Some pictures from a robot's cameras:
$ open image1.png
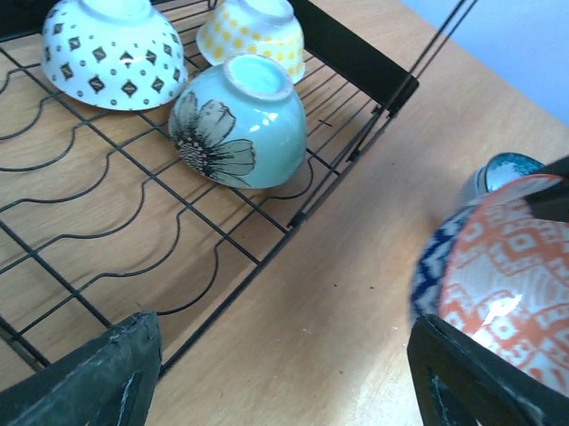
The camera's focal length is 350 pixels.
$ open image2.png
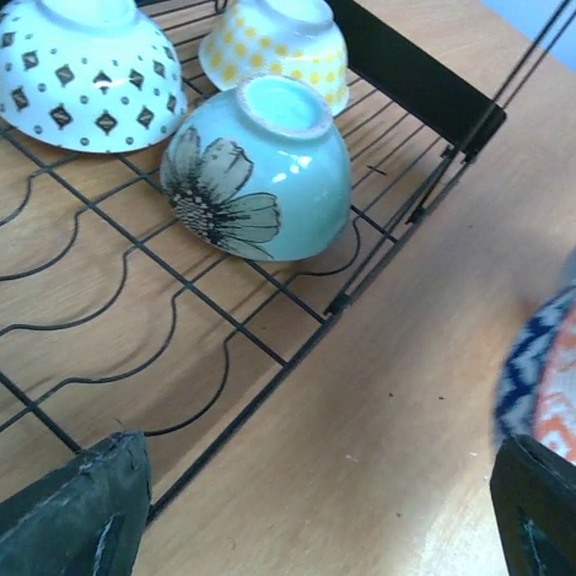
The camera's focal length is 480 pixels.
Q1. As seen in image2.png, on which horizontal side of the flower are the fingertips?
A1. right

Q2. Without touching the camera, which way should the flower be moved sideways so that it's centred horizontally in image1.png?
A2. right

